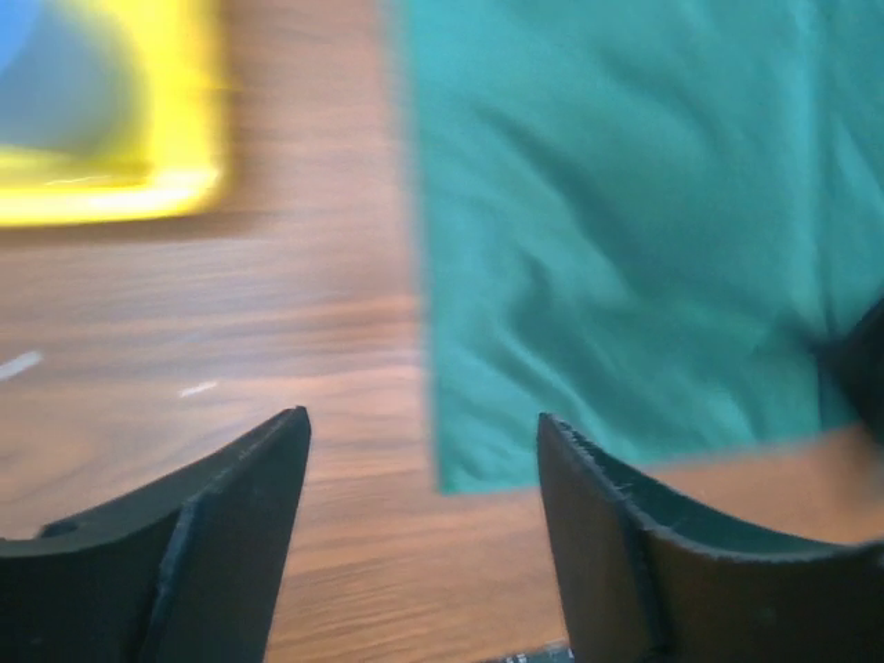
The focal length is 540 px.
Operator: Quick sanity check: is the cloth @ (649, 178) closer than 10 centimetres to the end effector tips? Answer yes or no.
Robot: No.
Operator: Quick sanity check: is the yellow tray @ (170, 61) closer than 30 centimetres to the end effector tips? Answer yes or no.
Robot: Yes.
